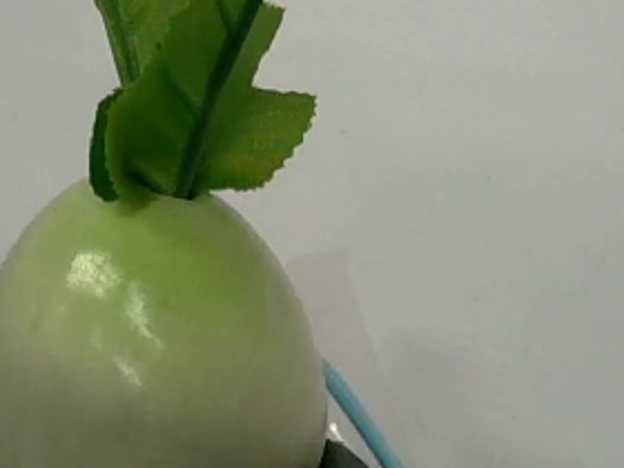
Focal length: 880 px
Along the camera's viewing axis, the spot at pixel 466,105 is 39 cm out.
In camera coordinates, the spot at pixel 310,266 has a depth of 37 cm.
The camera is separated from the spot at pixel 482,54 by 40 cm.
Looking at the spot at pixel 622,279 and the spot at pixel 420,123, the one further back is the spot at pixel 420,123.
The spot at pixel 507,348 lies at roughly 33 cm from the camera.
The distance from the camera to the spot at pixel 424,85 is 40 cm.
